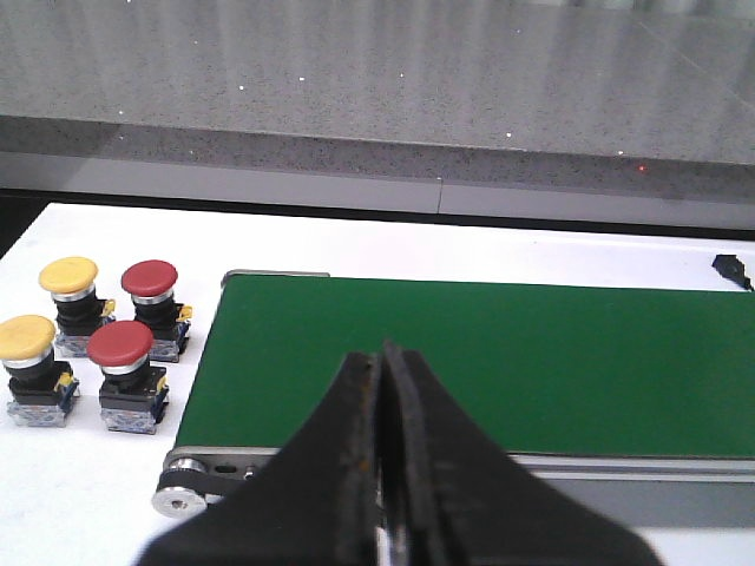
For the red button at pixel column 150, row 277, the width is 4 centimeters.
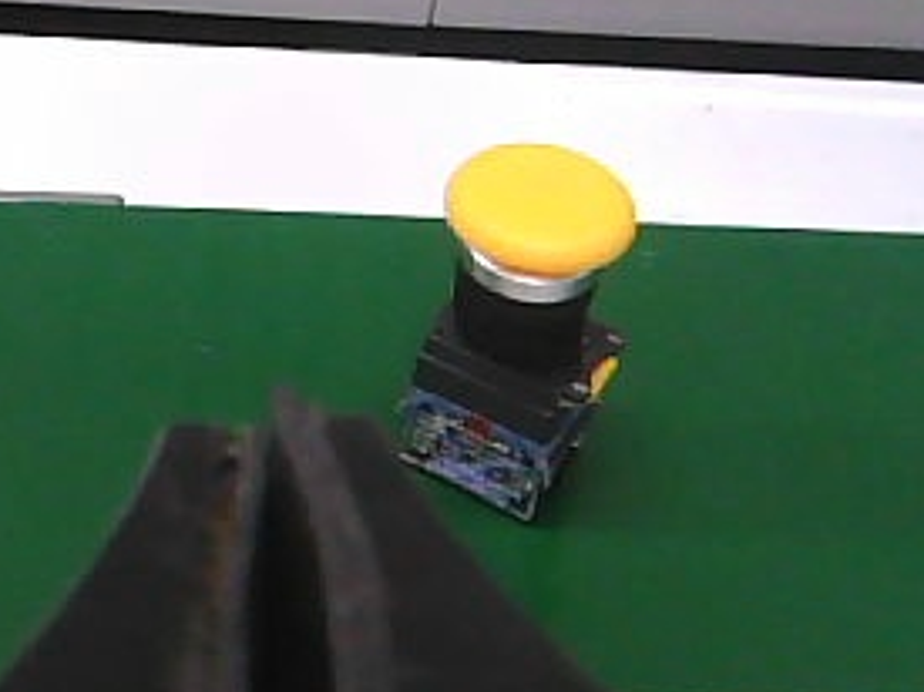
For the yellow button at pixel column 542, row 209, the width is 4 centimeters.
